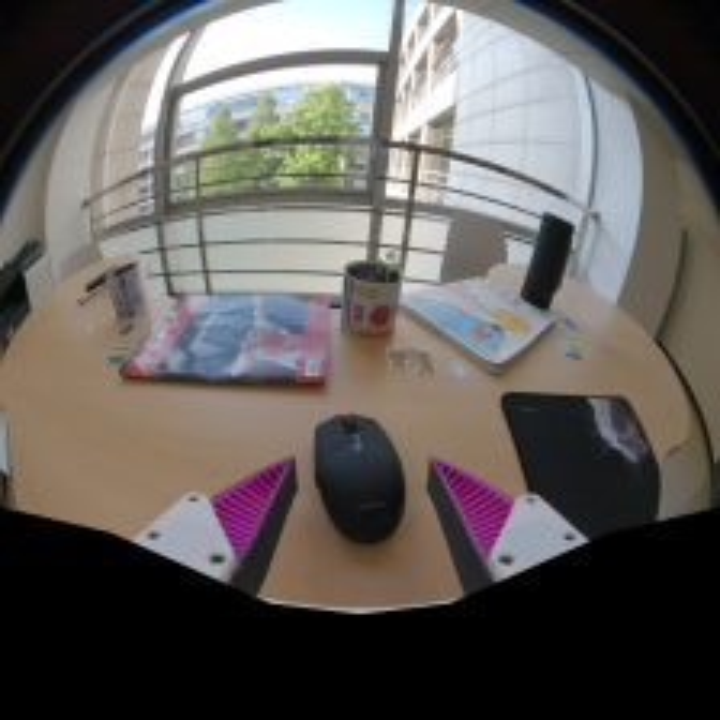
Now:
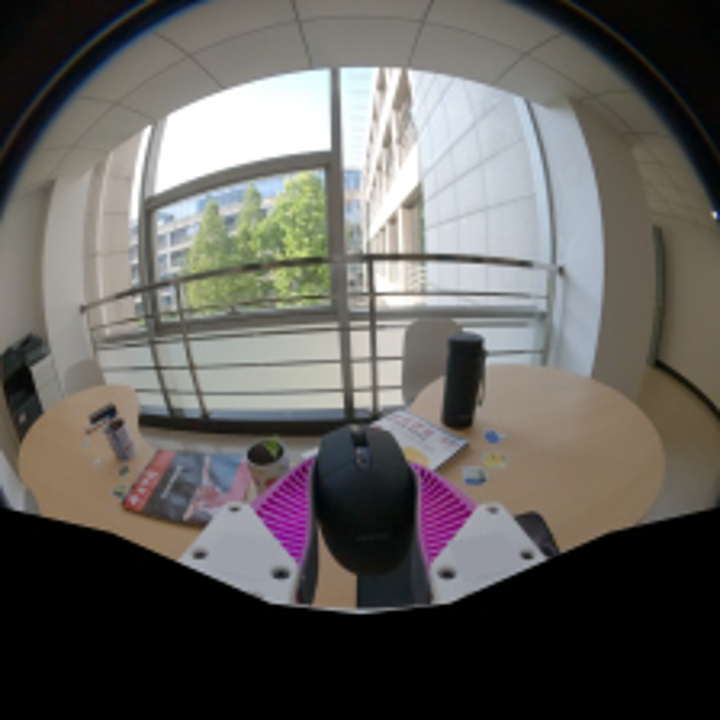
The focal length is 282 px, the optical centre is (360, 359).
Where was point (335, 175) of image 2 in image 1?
[391, 71]
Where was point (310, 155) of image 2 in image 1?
[362, 53]
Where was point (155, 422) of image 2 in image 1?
hidden
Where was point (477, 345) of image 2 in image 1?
[568, 227]
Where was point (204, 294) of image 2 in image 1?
[224, 171]
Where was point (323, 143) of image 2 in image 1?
[380, 43]
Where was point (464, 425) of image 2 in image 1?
[544, 306]
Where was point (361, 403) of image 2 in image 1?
hidden
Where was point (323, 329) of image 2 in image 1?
[354, 209]
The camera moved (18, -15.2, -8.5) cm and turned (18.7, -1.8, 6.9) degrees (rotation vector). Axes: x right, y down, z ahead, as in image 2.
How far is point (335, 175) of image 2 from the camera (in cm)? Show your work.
Match in image 1: (391, 71)
Lens distortion: too large to triangulate
Depth by eye ≈ 145.2 cm
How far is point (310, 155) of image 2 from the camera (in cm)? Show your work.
Match in image 1: (362, 53)
Lens distortion: too large to triangulate
Depth by eye ≈ 141.8 cm
